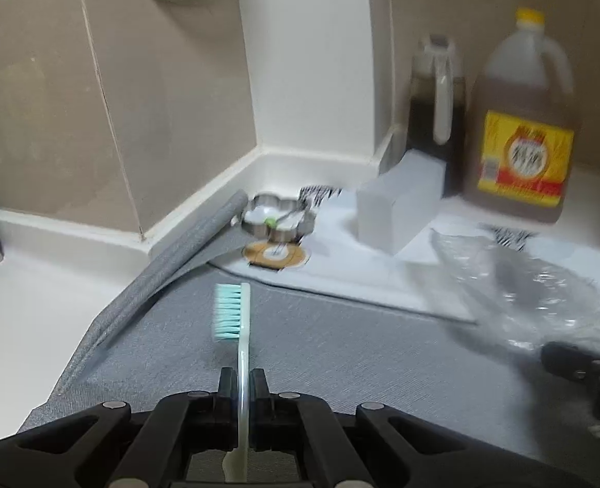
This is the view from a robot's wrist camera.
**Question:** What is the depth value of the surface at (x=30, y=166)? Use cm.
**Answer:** 32.2 cm

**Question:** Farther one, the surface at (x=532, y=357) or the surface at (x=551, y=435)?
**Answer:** the surface at (x=532, y=357)

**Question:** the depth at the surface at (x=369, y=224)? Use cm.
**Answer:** 36.2 cm

